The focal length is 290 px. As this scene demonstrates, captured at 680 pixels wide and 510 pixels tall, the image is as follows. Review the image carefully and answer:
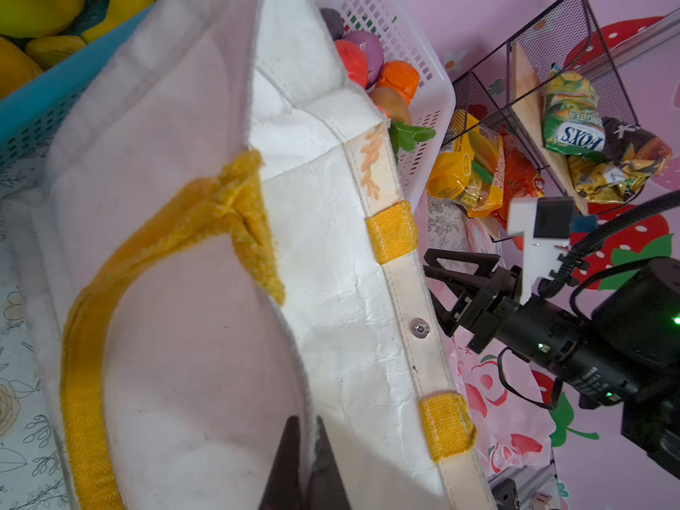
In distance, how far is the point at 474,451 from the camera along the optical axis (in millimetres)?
223

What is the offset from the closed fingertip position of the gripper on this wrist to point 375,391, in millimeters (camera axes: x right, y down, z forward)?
(41, 53, 150)

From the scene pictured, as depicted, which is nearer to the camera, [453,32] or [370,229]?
[370,229]

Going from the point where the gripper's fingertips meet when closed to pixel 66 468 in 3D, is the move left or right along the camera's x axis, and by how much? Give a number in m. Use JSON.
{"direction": "left", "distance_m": 0.198}

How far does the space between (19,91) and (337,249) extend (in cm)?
23.7

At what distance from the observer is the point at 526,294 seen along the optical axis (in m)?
0.285

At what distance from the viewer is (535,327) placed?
0.280m

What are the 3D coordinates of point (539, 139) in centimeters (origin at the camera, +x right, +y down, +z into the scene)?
(30.4, -16.6, 49.0)

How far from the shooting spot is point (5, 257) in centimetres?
19.1

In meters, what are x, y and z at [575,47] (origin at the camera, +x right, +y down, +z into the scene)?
(0.448, -0.373, 0.627)

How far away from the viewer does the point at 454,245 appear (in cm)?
59.5

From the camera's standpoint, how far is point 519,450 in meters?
0.432

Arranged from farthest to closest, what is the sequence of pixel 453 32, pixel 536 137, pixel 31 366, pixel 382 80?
pixel 453 32, pixel 536 137, pixel 382 80, pixel 31 366

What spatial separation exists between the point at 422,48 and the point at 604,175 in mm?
351

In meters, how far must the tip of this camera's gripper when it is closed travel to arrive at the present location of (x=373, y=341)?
0.157

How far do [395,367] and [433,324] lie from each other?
0.045m

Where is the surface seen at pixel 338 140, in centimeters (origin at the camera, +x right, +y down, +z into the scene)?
(-0.3, -7.5, 20.3)

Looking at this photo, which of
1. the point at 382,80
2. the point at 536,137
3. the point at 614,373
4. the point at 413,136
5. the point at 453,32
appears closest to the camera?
the point at 614,373

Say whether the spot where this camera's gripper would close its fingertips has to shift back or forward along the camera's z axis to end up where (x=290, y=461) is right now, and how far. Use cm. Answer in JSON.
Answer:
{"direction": "back", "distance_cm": 2.2}

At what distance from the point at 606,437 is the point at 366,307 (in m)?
0.725

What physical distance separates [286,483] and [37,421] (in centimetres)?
26.0

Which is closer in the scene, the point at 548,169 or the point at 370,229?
the point at 370,229

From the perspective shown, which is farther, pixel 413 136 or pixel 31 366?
pixel 413 136

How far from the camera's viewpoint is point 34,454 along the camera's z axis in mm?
181

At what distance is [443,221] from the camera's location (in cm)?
58.7

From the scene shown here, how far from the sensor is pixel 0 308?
0.185 meters

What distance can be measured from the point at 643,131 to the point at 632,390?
1.493 feet
